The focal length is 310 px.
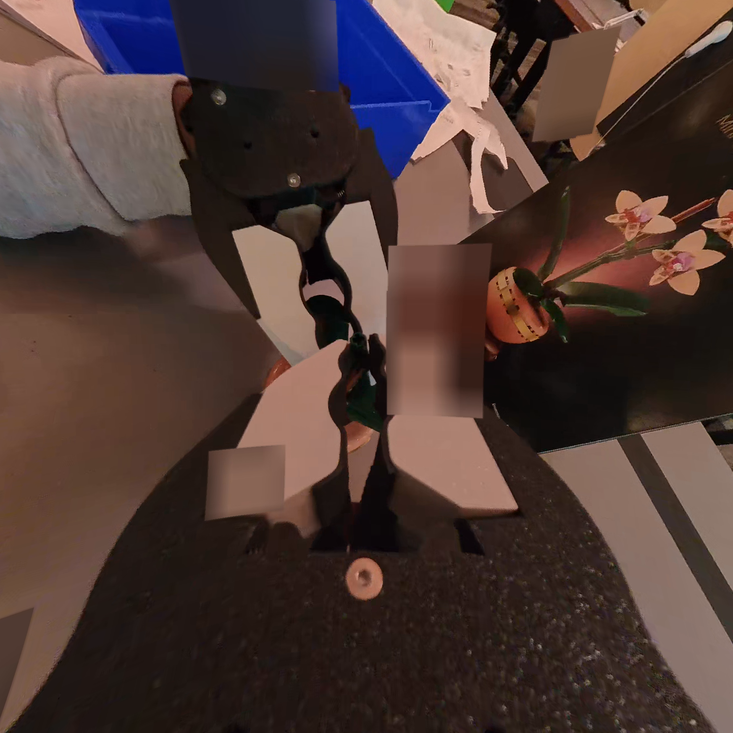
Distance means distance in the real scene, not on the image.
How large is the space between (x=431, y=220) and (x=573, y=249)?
0.765 feet

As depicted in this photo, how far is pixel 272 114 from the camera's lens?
133 mm

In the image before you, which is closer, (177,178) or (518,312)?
(177,178)

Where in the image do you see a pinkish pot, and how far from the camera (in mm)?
(357, 436), 196 mm

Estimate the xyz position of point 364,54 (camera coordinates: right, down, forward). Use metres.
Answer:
(-0.003, -0.388, 0.383)

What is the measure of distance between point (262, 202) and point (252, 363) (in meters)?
0.15

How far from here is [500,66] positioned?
2.23 meters

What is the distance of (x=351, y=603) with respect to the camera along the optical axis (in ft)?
0.15

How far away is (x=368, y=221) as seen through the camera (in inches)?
5.93

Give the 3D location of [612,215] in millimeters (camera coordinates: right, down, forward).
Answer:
(165, -101, 207)

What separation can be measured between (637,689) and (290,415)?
0.255 feet

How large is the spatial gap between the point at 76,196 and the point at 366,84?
0.37 m

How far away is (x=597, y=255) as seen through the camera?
0.689ft

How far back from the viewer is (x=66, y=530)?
0.610 ft

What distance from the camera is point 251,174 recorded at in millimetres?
134

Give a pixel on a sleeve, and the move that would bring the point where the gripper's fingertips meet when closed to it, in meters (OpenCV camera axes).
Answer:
[79, 139], offset (-0.162, -0.119, 0.032)

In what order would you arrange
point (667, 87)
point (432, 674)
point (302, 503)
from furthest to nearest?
point (667, 87), point (302, 503), point (432, 674)

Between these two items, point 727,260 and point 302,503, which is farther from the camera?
point 727,260

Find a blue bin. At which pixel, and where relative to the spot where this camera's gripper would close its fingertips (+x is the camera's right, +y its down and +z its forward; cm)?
[388, 79], offset (2.8, -33.7, 22.9)

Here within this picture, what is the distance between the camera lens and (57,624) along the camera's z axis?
6.73 inches
